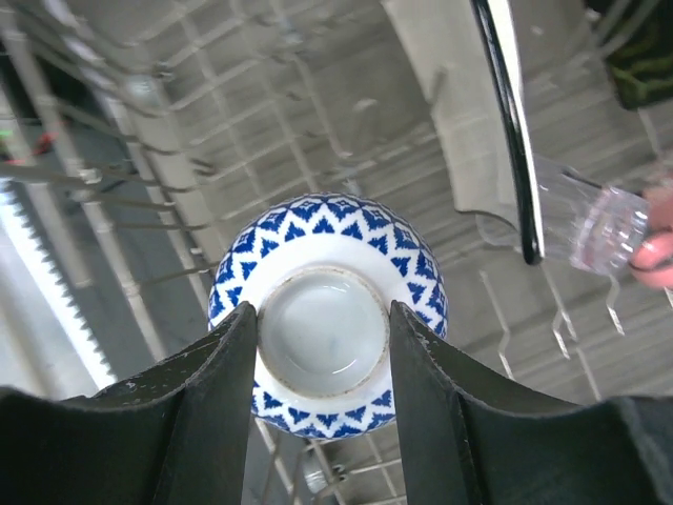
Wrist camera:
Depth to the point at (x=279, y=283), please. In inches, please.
about 5.7 in
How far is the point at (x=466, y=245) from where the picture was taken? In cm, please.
about 33.3 cm
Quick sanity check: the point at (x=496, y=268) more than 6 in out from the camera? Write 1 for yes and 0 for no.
1
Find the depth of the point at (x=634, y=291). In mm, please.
about 336 mm
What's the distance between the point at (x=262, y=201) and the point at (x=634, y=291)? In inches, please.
about 12.3 in
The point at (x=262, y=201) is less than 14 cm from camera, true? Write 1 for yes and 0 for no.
0
